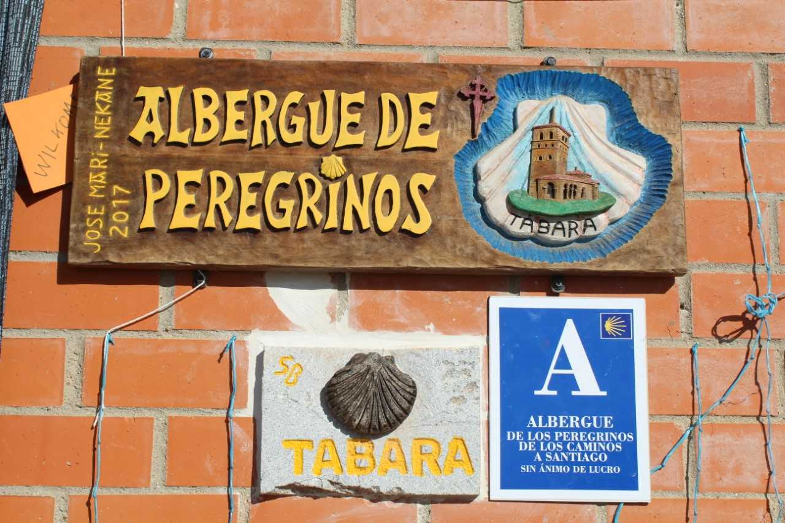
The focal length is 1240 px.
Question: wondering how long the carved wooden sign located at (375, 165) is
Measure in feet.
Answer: 2.9

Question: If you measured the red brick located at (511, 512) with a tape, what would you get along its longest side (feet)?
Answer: 0.8

